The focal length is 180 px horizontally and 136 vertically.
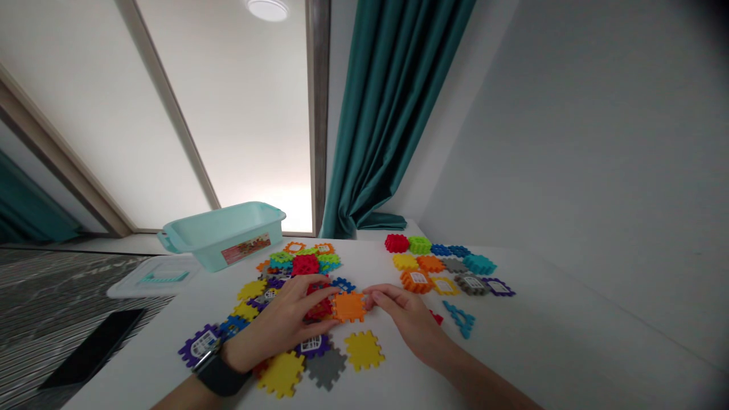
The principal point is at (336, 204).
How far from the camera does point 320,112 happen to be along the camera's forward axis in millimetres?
841

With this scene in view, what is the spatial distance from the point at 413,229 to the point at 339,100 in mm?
1028

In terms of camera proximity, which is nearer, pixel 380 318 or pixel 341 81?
pixel 380 318

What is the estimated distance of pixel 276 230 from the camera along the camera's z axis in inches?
20.04

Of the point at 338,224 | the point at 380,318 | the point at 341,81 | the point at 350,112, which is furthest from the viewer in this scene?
the point at 338,224

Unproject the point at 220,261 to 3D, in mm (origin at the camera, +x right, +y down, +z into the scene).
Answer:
(-266, 174, 407)

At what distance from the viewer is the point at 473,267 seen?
451 millimetres

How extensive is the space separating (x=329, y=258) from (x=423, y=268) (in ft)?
0.768

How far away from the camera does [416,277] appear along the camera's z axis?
385 mm

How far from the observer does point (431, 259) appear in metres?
0.461

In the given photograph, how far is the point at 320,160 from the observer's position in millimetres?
1001

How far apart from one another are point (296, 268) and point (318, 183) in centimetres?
77.0

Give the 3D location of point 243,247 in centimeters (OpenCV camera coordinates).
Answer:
(-23.0, 14.0, 43.8)

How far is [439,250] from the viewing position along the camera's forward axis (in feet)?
1.719

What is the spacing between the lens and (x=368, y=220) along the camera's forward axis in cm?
112.2

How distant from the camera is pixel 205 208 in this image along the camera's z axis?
51.00 inches

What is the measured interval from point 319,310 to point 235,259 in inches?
9.99

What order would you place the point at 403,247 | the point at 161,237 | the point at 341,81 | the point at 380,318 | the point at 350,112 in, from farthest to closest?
the point at 341,81
the point at 350,112
the point at 403,247
the point at 161,237
the point at 380,318

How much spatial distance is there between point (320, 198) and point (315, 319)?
916 mm

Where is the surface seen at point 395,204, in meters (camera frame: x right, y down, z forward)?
(0.394, 0.004, 1.189)

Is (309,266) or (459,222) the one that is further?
(459,222)

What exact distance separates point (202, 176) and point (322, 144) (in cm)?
89.0
